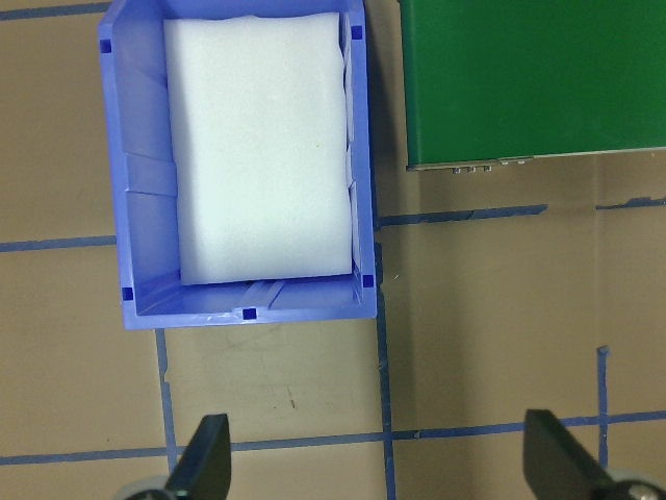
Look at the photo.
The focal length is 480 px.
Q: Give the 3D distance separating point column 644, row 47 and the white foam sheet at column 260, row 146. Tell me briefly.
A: Close to 36.2 cm.
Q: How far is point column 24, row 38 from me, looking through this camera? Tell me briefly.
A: Maybe 50.1 cm.
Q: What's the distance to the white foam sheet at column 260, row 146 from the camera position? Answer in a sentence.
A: It's roughly 47.6 cm from the lens.
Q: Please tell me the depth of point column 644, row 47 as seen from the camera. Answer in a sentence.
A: The depth is 42.8 cm.
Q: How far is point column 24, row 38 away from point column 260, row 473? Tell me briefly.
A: 53.4 cm
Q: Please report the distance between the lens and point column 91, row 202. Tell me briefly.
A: Somewhere near 51.7 cm.
